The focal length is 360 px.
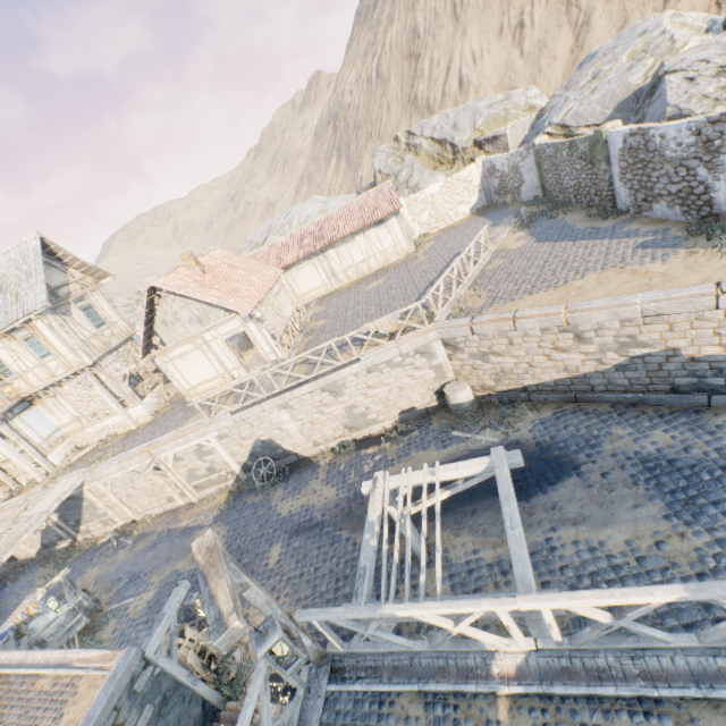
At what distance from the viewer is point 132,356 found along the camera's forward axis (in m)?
20.2

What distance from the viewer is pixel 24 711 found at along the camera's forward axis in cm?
729

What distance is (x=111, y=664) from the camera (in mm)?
7262

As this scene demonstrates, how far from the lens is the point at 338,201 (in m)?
40.4

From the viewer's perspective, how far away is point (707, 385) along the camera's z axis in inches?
377

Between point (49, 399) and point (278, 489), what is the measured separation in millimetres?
14109

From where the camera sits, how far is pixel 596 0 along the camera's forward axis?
34656 millimetres

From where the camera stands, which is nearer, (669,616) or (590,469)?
(669,616)

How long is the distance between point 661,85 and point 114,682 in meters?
24.4

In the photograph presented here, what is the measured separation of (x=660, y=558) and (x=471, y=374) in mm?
7455

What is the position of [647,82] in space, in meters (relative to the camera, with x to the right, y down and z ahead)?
(12.65, -12.50, 16.16)

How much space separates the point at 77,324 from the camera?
17.7 m

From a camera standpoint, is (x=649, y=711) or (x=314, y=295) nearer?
(x=649, y=711)

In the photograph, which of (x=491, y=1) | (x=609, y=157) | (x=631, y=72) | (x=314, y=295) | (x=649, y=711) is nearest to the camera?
(x=649, y=711)

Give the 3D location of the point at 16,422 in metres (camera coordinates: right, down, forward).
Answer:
(-17.42, 2.99, 18.25)

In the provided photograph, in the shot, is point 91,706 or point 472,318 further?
point 472,318

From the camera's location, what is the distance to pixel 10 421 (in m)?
18.0

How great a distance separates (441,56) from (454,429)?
55.2 m

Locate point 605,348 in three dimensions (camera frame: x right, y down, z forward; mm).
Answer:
(6948, -407, 10414)

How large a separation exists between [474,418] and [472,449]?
1.58 m

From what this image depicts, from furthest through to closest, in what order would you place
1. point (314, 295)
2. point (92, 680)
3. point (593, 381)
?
point (314, 295)
point (593, 381)
point (92, 680)

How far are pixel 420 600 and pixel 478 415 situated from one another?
8.49 m

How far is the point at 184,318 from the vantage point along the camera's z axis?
16797mm
